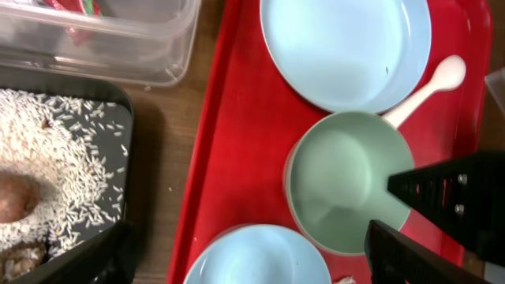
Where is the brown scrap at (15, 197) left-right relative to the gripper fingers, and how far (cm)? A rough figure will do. Left 16 cm
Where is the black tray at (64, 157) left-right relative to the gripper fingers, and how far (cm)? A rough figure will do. Left 15 cm
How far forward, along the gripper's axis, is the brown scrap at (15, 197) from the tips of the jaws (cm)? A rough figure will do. 7 cm
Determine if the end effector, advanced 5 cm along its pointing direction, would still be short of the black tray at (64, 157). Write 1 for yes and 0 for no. 1
